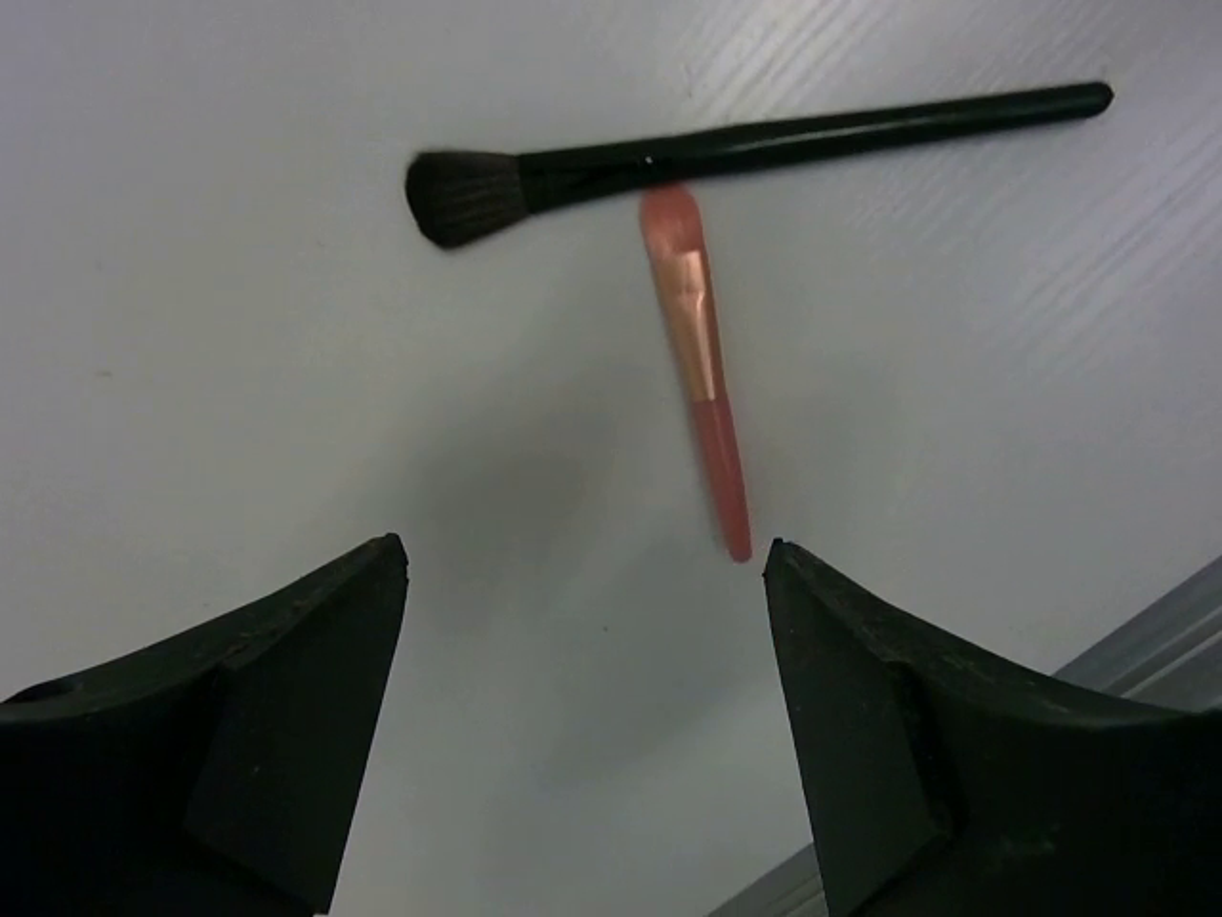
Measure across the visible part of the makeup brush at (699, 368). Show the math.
Real size: about 10.8 cm
Endpoints: (664, 190), (738, 563)
Apparent size = sqrt((738 - 664)^2 + (563 - 190)^2) = 380 px
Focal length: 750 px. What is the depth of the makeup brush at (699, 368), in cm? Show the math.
Depth = focal length * real size / apparent size = 750 * 10.8 / 380 = 21.3 cm
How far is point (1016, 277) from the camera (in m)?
0.193
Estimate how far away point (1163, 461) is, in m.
0.205
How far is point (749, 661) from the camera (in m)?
0.243
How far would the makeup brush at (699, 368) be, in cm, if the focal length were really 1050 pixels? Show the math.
Depth = focal length * real size / apparent size = 1050 * 10.8 / 380 = 29.8 cm
